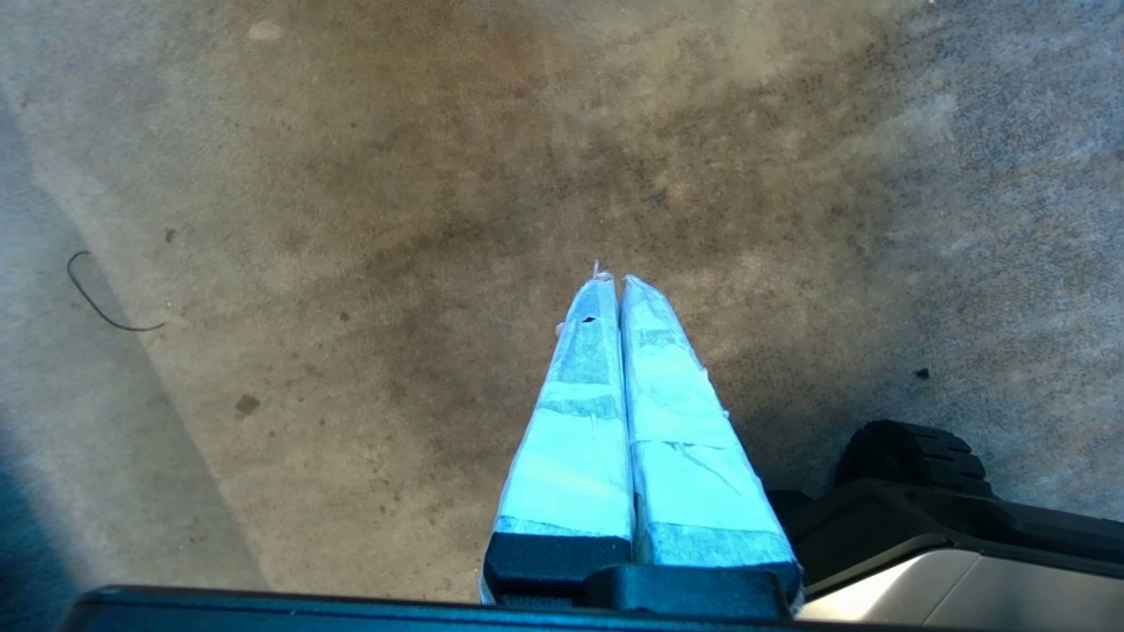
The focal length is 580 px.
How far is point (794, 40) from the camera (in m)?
0.48
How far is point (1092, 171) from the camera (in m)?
0.51
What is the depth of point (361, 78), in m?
0.49
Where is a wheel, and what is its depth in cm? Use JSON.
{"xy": [899, 453], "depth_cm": 49.3}
